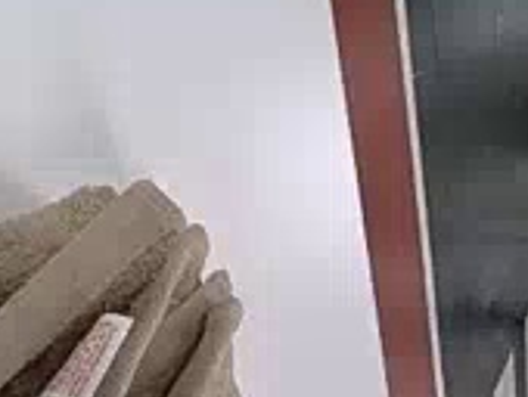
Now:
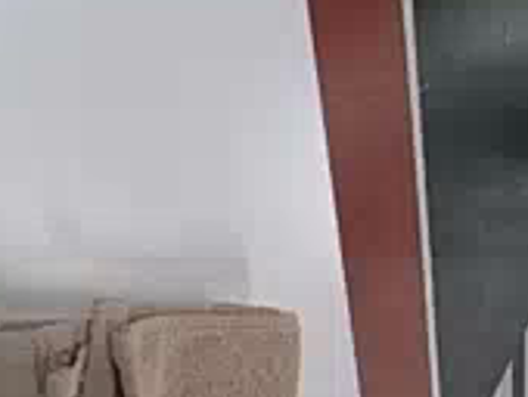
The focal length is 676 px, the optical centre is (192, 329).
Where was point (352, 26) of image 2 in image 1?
[345, 11]
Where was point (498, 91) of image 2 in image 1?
[492, 78]
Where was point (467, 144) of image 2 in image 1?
[463, 132]
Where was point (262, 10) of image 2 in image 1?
out of view
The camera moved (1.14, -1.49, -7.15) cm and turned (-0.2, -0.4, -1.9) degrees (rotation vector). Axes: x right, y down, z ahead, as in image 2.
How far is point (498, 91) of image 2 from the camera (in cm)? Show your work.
In image 1: (492, 78)
Lens distortion: small
With the camera's turn undone = (492, 78) rotated by (0.2, 0.4, 1.9) degrees = (506, 85)
Disparity in x = 506 − 498 = 8 px, too small to triangulate
Depth ≈ 390.4 cm
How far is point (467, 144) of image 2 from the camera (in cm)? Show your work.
In image 1: (463, 132)
Lens distortion: small
With the camera's turn undone = (463, 132) rotated by (0.2, 0.4, 1.9) degrees = (475, 138)
Disparity in x = 475 − 467 = 8 px, too small to triangulate
Depth ≈ 352.1 cm
